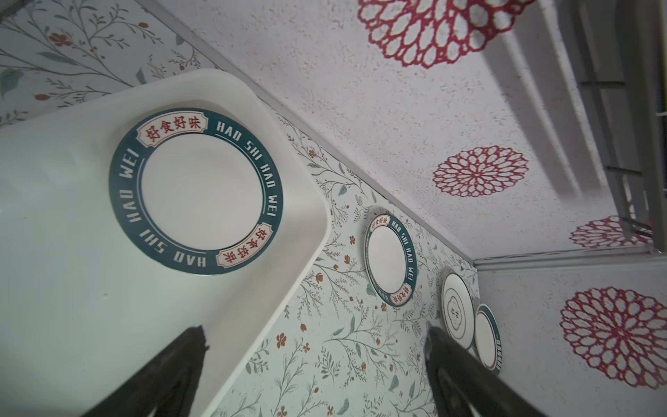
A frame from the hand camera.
**Question:** Along the gripper's pointing direction, how far is the fingertip plane from the plate @ (196,191)? A rough figure will do.
**Answer:** 19 centimetres.

**Question:** Is the gripper going to be short of the bin @ (72,288) even after moving 7 centimetres in the direction it points? Write 1 for yes and 0 for no.
**Answer:** 1

**Question:** Which way, and how far, should the hand shift sideways to be centered on the bin @ (72,288)? A rough figure will do.
**Answer:** Left by 21 centimetres.

**Question:** left or right of the jaws: the plate @ (196,191)
**Answer:** Left.

